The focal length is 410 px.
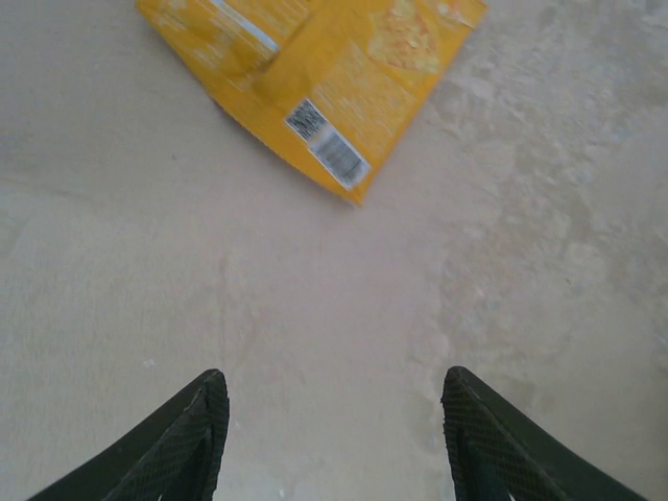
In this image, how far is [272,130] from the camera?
0.190 m

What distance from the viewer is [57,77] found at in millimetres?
170

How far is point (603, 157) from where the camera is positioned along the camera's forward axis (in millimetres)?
286

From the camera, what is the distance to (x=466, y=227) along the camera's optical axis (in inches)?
9.46

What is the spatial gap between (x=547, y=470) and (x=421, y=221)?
0.597 ft

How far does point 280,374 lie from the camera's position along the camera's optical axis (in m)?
0.198

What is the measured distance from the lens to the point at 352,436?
209mm

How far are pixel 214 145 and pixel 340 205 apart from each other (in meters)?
0.069

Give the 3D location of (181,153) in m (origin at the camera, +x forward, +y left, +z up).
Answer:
(0.186, 0.068, 0.043)

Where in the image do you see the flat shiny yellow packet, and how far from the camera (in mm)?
[324, 73], 193 mm

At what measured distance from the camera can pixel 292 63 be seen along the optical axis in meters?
0.186

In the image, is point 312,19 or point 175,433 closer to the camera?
point 175,433

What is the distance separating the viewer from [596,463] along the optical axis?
26.9 cm

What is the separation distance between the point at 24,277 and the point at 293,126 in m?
0.130

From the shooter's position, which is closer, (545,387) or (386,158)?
(386,158)

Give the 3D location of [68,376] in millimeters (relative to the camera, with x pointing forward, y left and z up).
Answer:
(166, 108, -53)

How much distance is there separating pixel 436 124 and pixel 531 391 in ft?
0.573

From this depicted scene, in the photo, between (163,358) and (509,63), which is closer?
(163,358)
